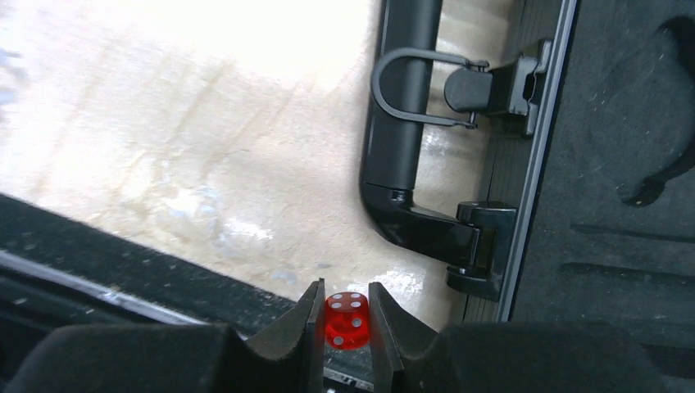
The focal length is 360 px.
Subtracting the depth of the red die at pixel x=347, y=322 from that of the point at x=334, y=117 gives 5 centimeters.
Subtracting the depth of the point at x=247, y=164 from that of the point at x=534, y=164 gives -5 centimeters.
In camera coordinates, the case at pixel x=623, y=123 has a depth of 14 centimeters.
